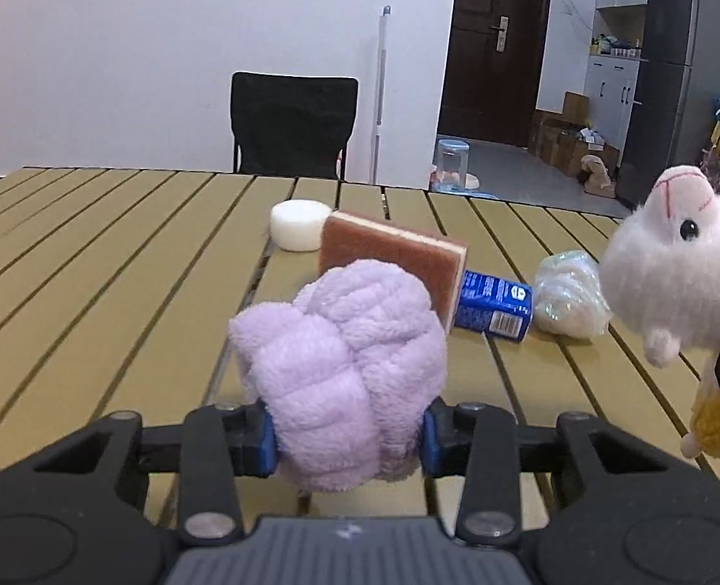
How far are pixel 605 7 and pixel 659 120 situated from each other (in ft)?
5.606

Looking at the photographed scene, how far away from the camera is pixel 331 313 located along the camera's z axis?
0.134 metres

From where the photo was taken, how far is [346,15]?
158.0cm

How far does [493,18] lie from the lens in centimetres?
354.8

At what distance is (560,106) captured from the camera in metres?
3.886

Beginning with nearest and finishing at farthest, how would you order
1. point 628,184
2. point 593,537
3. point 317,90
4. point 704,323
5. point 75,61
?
1. point 593,537
2. point 704,323
3. point 317,90
4. point 75,61
5. point 628,184

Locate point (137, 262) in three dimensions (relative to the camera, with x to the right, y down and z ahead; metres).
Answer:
(-0.201, -0.026, 0.399)

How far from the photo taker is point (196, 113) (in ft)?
5.741

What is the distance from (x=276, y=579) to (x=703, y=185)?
17.0 cm

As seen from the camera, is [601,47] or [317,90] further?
[601,47]

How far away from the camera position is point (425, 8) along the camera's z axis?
1563mm

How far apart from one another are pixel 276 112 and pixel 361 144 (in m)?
0.588

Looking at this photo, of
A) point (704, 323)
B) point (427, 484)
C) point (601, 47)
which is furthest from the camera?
point (601, 47)

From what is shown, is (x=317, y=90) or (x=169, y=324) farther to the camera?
(x=317, y=90)

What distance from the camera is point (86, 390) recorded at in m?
0.250

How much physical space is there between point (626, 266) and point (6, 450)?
30.2 centimetres

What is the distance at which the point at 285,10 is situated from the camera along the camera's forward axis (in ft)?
5.136

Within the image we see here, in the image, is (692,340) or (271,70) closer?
(692,340)

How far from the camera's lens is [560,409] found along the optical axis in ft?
0.922

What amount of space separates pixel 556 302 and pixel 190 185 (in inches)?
18.99

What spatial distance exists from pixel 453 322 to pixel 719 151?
262.4cm

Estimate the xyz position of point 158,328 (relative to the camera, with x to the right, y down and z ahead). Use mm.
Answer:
(-142, 26, 317)

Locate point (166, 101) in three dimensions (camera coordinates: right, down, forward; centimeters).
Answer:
(-78.8, -77.0, 172.2)
